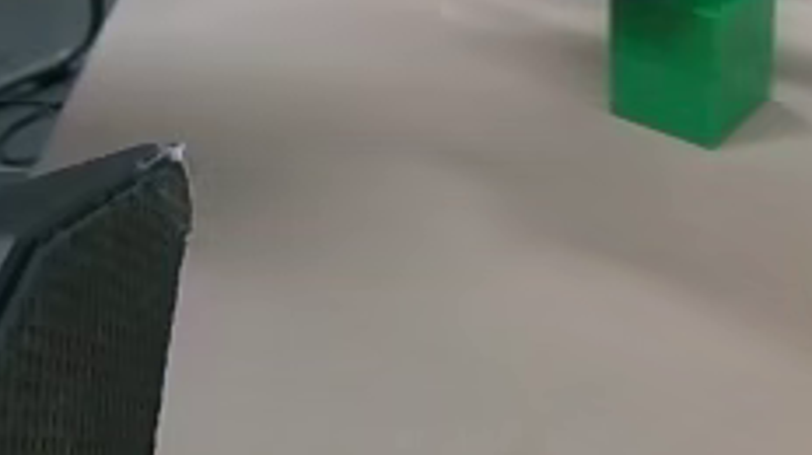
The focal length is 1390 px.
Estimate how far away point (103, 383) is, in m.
0.082
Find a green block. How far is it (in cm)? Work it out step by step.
Location: (687, 47)
Edges: (613, 38), (770, 45)
Apparent size = sqrt((770 - 613)^2 + (45 - 38)^2) = 157 px
Actual size ≈ 3.7 cm
Depth = focal length * actual size / apparent size = 1390 * 3.7 / 157 = 32.8 cm
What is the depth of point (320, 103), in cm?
34.5
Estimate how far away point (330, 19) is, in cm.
38.0
